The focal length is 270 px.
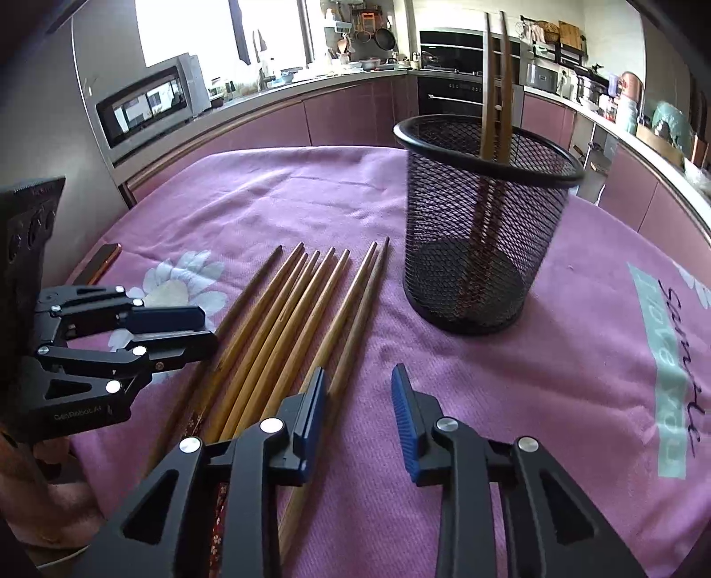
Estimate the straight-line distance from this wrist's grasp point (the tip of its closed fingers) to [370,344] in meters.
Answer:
0.021

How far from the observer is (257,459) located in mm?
61

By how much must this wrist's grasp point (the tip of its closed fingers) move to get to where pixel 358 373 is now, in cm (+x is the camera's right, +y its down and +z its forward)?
(0.0, -0.4, 0.1)

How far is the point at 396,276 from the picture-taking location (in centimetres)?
16.9

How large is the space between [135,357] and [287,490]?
0.088m

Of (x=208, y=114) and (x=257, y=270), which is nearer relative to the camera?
(x=257, y=270)

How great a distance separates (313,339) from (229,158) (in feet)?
1.292

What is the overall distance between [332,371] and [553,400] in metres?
0.116

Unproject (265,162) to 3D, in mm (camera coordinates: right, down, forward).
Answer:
(-126, -199, 324)

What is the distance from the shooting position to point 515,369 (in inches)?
4.75

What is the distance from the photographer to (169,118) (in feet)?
1.715

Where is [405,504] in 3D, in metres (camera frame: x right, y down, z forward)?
(0.020, 0.080, 0.089)

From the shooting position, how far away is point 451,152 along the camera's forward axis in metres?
0.076

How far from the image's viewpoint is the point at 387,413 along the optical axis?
0.116 meters

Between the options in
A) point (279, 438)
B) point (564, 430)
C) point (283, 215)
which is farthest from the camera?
point (283, 215)

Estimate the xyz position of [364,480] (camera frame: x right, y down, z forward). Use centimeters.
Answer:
(0.3, 7.2, 9.8)

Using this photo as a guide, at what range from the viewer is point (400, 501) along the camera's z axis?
0.090 m

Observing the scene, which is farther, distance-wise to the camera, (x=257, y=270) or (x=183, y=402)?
(x=257, y=270)

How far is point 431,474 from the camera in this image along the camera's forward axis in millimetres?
63

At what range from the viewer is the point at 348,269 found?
17.7 cm

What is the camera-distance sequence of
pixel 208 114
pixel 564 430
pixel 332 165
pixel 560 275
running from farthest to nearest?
pixel 208 114
pixel 332 165
pixel 560 275
pixel 564 430

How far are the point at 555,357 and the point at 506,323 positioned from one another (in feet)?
0.120

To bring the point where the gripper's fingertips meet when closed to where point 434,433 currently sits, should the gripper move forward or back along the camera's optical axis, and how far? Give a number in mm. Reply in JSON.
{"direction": "back", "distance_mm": 55}

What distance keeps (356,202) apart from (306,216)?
45mm

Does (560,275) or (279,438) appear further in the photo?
(560,275)

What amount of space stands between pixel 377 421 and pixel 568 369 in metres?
0.108

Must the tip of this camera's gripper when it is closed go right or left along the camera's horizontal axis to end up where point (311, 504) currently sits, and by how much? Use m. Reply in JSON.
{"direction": "left", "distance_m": 0.020}
